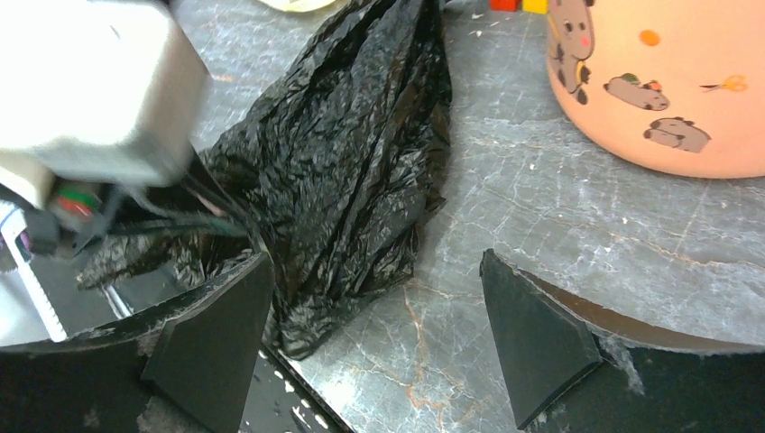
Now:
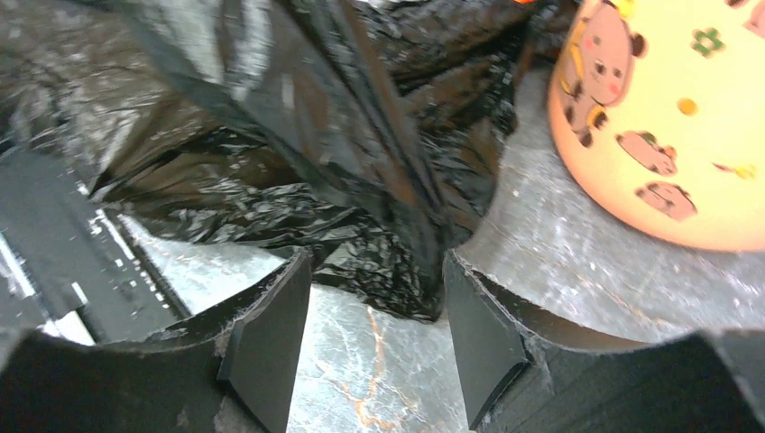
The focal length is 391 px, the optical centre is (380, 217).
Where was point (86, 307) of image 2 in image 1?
hidden
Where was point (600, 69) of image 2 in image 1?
[569, 27]
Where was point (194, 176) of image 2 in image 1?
hidden
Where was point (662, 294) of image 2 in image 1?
[711, 234]
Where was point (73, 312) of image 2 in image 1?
hidden
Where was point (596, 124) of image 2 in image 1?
[584, 80]
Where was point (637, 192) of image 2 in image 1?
[646, 135]
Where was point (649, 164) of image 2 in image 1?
[642, 104]
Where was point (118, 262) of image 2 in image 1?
hidden
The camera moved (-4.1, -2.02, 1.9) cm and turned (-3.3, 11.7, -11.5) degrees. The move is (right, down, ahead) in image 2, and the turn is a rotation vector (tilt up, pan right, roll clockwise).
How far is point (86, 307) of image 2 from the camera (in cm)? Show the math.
Same point in image 1: hidden, so can't triangulate
Depth by eye ≈ 25.7 cm
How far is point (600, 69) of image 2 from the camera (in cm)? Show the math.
Same point in image 1: (569, 27)
Lens distortion: small
With the camera's turn undone = (569, 27) rotated by (3.3, -11.7, 11.5) degrees = (515, 47)
Disparity in x = 515 - 600 = -85 px
Pixels from centre = 515 - 380 = 135 px
Depth = (focal length * move right - pixels from centre * move ahead) / disparity = (391 * (-4.1) - 135 * 1.9) / (-85) = (-1603.1 - 256.5) / (-85) = -1859.6 / (-85) = 21.9 cm
